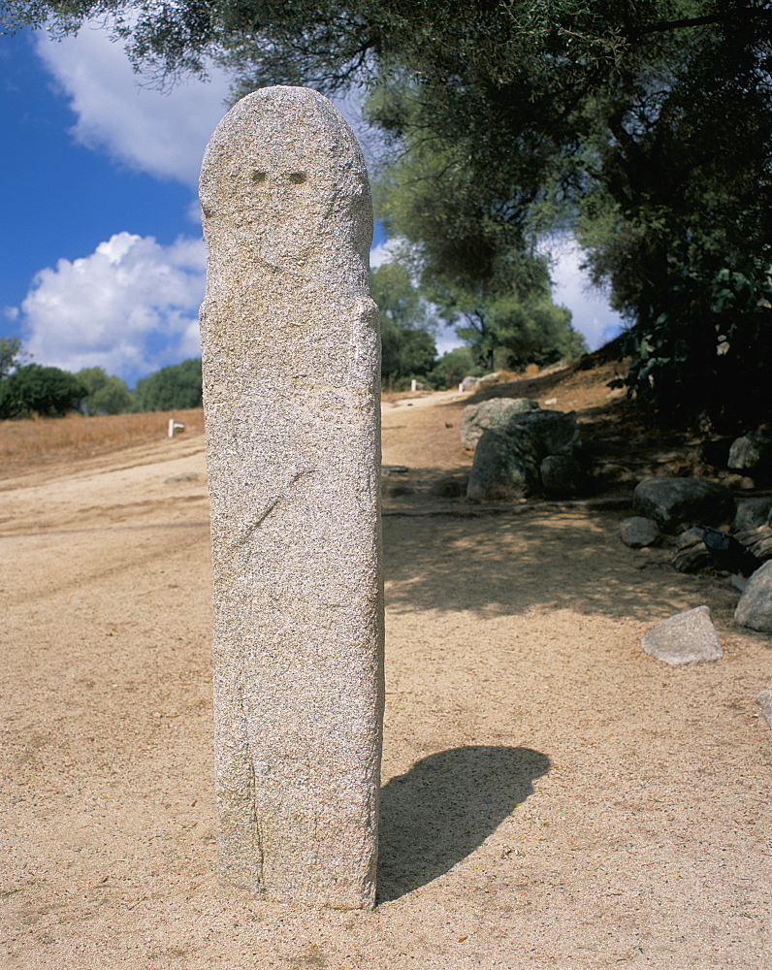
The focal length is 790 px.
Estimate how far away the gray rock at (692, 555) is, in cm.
703.5
